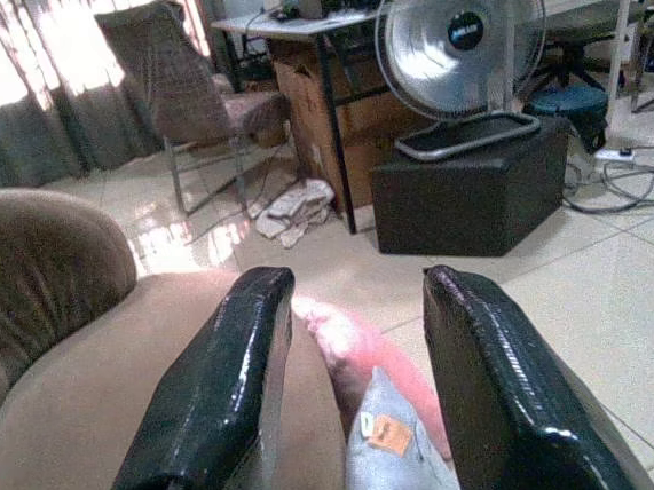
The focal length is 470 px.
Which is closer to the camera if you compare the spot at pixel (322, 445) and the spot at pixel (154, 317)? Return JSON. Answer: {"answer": "spot at pixel (322, 445)"}
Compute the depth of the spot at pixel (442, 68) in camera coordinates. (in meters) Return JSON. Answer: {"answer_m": 1.171}
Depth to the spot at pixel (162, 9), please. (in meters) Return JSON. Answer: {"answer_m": 1.337}
